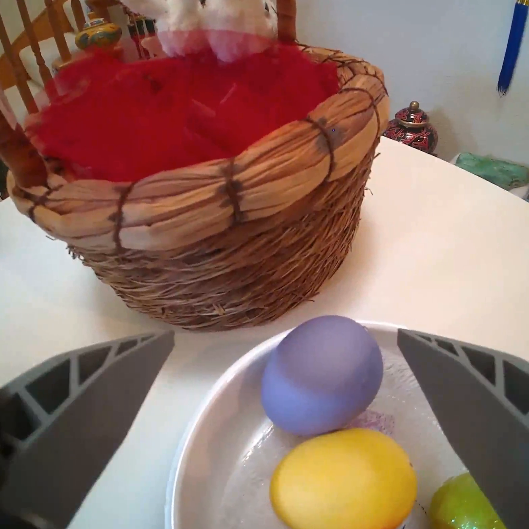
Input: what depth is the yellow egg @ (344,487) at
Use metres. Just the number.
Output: 0.102
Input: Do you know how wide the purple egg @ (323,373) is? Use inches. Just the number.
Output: 2.0
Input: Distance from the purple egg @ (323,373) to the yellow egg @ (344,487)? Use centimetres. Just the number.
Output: 3.9
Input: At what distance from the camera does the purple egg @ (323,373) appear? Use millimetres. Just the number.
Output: 113
